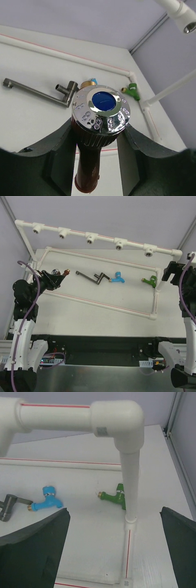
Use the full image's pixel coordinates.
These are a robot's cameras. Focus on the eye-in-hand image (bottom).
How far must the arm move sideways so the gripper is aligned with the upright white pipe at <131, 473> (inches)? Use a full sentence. The lateral move that lines the hand up with the upright white pipe at <131, 473> is 0.8 inches to the right.
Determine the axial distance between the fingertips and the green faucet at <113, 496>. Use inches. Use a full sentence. The approach depth from the fingertips to the green faucet at <113, 496> is about 9.2 inches.
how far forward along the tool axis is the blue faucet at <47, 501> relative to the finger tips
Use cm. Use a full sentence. The along-axis distance from the fingertips to the blue faucet at <47, 501> works out to 22.3 centimetres.
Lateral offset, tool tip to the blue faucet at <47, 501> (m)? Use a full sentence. To be in line with the blue faucet at <47, 501>, the fingertips should slide 0.226 metres to the left.
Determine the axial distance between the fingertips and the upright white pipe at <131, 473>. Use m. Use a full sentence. Moving straight along its axis, the tool tip reaches the level of the upright white pipe at <131, 473> after 0.081 metres.
